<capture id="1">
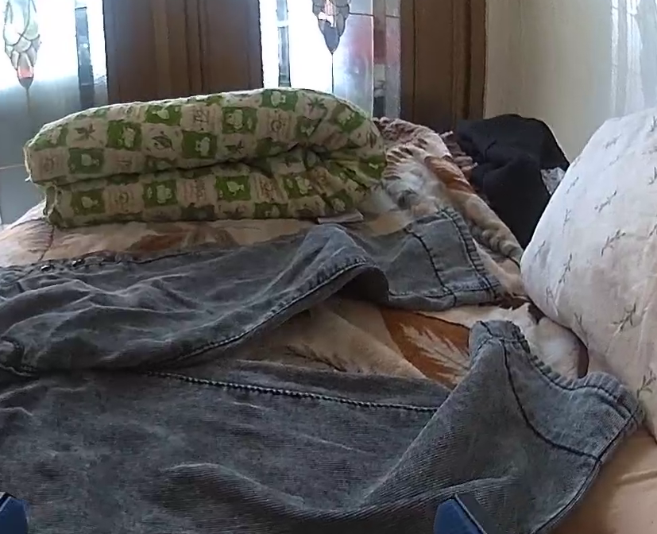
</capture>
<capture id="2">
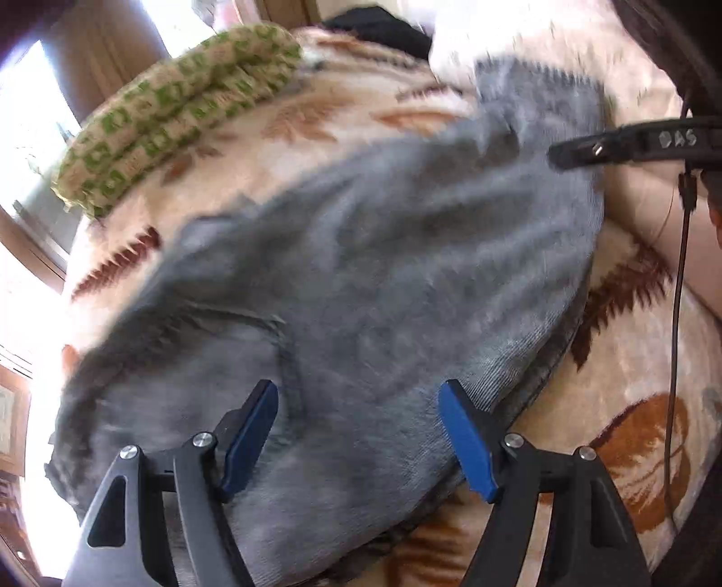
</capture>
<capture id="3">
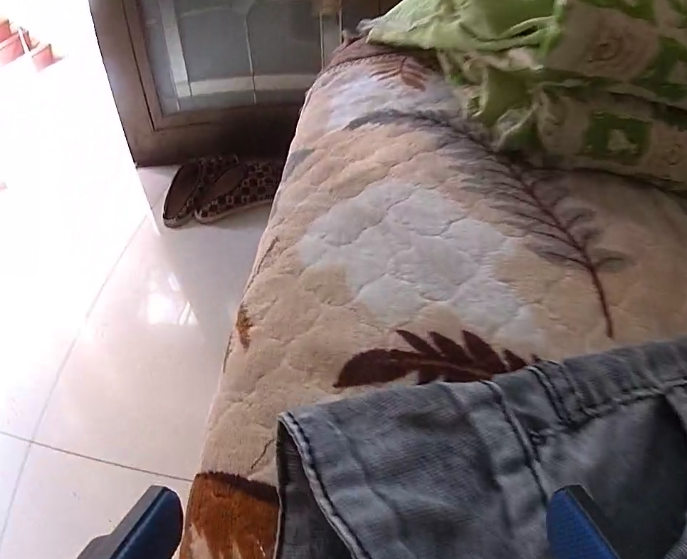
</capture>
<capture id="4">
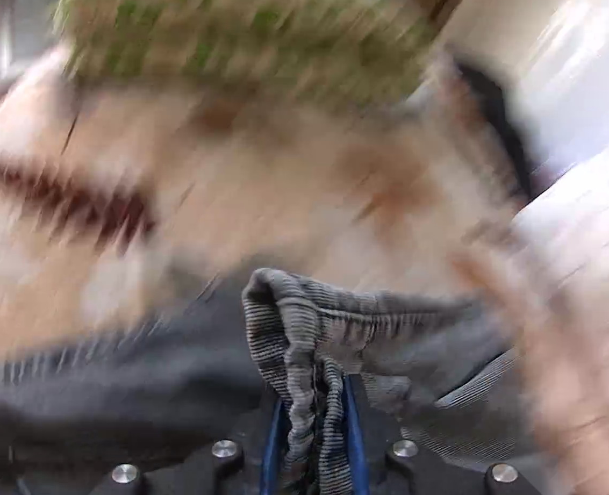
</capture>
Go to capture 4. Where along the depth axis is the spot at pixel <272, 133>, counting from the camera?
Approx. 32.3 cm

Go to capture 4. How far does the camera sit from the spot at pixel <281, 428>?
Approx. 8.6 cm

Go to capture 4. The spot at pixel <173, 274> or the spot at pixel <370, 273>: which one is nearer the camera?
The spot at pixel <173, 274>

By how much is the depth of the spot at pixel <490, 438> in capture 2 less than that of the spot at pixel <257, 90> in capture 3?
94.5 cm

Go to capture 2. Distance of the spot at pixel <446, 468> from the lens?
Approx. 9.4 cm

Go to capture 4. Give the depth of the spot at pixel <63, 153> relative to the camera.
Approx. 21.6 cm

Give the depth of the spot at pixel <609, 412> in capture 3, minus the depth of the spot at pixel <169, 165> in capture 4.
-12.1 cm

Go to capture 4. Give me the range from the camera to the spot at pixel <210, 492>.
Approx. 5.3 cm

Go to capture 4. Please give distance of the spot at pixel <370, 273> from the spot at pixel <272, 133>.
Approx. 17.4 cm

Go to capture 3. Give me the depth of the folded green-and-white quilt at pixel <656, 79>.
Approx. 16.1 cm

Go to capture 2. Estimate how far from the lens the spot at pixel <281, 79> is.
Approx. 34.7 cm

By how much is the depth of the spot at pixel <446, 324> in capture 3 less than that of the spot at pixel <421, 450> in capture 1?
8.8 cm

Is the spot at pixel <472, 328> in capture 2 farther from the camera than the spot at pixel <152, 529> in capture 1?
No

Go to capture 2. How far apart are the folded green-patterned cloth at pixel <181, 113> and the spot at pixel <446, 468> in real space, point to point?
Approx. 52.2 cm

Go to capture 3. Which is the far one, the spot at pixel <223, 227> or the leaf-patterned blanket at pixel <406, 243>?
The spot at pixel <223, 227>

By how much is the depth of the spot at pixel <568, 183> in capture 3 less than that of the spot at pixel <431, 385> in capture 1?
11.7 cm

